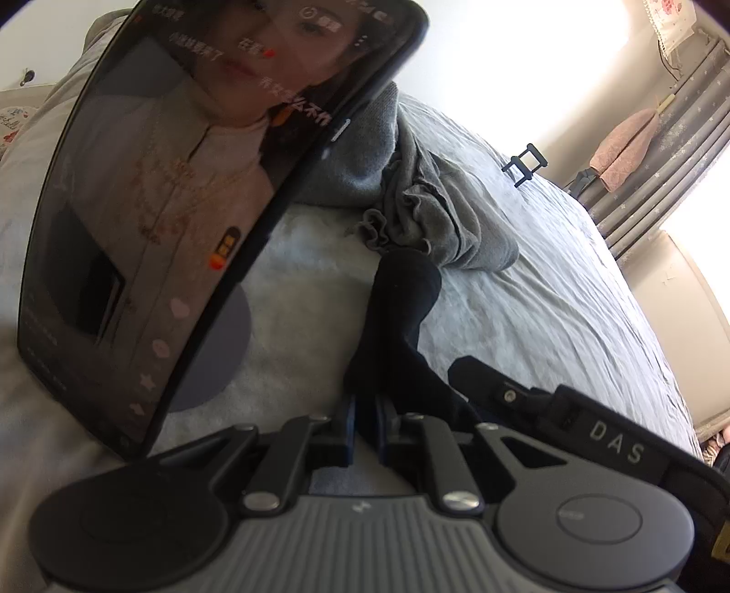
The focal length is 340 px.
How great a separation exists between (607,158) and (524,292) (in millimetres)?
2123

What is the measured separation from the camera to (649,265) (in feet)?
5.55

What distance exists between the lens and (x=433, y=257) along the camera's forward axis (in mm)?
230

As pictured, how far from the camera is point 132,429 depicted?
0.305 feet

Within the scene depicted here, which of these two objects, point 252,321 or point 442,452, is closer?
point 442,452

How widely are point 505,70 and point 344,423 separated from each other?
6.069ft

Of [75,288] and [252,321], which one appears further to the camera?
[252,321]

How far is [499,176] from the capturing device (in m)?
0.65

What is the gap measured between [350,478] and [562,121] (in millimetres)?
2322

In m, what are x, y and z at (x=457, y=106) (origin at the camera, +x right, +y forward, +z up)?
(0.487, 1.403, 1.071)

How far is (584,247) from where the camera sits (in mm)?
848

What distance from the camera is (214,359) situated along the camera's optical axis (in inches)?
5.60

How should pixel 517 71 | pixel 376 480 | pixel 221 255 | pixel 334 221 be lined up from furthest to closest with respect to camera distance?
pixel 517 71 > pixel 334 221 > pixel 376 480 > pixel 221 255

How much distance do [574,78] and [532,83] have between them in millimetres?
340

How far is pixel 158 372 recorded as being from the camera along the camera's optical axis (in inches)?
3.29

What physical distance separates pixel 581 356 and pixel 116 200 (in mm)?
449

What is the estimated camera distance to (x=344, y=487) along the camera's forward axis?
135 mm

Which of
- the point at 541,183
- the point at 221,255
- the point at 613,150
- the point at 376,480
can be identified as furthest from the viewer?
the point at 613,150

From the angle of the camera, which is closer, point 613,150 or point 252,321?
point 252,321

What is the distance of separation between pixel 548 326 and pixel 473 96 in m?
1.56

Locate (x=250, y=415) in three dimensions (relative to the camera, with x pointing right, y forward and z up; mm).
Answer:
(-47, 137, -40)

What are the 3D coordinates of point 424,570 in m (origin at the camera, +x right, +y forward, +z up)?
(0.010, 0.043, -0.039)

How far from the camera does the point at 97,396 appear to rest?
0.09m
